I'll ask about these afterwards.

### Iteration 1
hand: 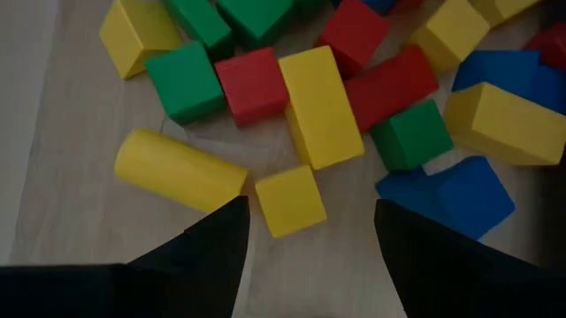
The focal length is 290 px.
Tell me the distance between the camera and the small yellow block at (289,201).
It's about 14.4 cm away.

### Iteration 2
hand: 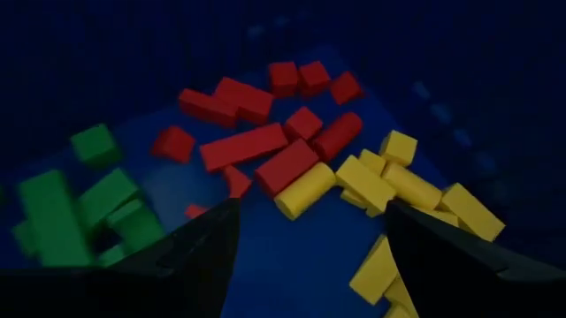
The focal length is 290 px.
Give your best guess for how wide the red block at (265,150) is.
Somewhere near 3.0 cm.

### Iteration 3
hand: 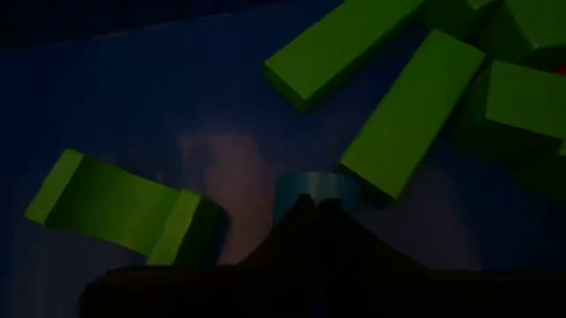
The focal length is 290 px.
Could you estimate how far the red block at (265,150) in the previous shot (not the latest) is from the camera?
Estimated at 30.1 cm.
